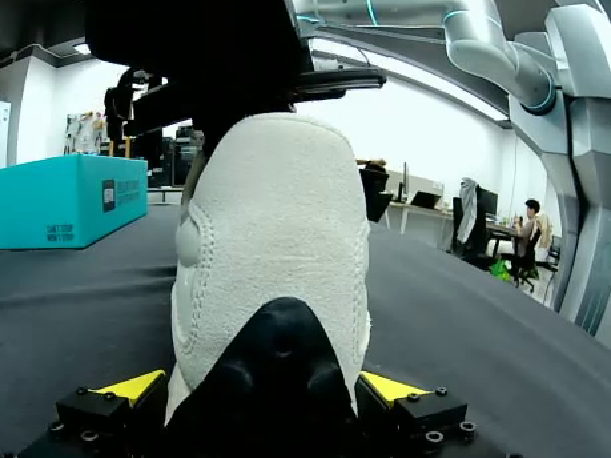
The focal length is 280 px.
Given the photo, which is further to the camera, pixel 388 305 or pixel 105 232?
pixel 105 232

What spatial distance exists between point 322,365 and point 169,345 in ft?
0.403

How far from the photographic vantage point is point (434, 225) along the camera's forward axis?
3630 mm

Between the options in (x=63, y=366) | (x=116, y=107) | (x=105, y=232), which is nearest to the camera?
(x=63, y=366)

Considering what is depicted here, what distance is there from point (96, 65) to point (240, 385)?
4049mm

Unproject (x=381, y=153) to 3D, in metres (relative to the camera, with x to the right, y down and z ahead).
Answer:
(0.985, -0.976, 3.449)

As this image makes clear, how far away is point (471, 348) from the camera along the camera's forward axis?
0.182 m

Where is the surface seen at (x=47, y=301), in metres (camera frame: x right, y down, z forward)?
(-0.220, 0.054, 0.159)

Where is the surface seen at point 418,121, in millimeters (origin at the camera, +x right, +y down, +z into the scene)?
(1588, -1508, 3489)

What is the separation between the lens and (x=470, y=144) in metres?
3.768

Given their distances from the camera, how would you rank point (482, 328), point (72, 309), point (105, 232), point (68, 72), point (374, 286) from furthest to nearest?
point (68, 72) > point (105, 232) > point (374, 286) > point (482, 328) > point (72, 309)

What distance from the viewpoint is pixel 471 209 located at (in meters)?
2.384

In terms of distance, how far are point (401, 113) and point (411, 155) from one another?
57.1 centimetres

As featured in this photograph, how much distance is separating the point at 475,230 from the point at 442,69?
2.225 metres

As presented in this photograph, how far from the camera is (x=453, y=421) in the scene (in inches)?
2.44

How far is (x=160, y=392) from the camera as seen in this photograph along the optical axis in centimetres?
7.8

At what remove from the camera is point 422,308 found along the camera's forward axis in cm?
25.2

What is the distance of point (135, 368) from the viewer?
11.9cm

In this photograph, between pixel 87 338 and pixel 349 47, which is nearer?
pixel 87 338

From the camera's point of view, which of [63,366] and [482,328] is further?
[482,328]

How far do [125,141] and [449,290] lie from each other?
2.630 meters

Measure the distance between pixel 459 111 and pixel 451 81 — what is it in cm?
67.2

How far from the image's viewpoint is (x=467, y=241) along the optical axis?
8.282ft
